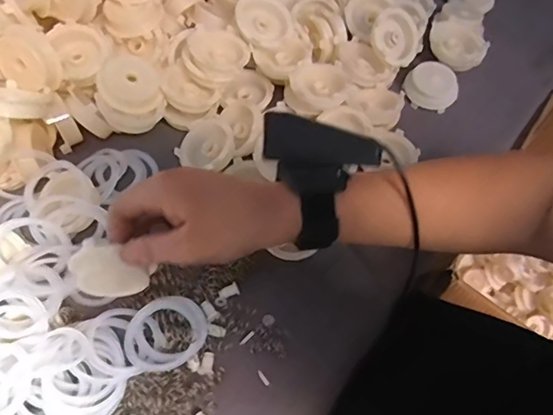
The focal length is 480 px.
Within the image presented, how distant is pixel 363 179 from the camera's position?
0.304 m

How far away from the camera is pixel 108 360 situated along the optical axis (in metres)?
0.346

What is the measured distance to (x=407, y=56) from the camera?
0.470 m

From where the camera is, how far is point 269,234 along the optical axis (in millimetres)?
292

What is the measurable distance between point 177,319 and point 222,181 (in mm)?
129

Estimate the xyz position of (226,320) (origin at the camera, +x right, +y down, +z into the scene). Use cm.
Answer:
(-3.8, 8.8, 37.1)

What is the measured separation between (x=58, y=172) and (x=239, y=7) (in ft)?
0.700

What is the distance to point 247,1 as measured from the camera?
450 mm

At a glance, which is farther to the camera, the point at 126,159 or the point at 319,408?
the point at 126,159

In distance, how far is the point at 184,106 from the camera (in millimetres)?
443

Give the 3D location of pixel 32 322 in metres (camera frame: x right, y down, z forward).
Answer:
(-0.176, 0.085, 0.362)

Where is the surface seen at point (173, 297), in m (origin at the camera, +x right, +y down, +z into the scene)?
(-0.077, 0.069, 0.366)

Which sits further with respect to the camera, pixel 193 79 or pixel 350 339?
pixel 193 79

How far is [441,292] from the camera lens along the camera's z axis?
70.7cm

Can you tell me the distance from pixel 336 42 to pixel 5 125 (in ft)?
0.954

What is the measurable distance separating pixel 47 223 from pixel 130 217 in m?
0.114

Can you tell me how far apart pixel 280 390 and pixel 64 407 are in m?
0.145

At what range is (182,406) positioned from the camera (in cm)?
34.0

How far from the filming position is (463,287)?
2.287 ft

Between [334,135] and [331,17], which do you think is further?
[331,17]

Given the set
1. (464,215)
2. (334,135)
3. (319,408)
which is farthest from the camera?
(319,408)

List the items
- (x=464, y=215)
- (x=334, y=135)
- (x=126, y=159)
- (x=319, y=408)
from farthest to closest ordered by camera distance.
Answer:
(x=126, y=159)
(x=319, y=408)
(x=464, y=215)
(x=334, y=135)

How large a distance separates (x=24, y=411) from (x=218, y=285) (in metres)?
0.151
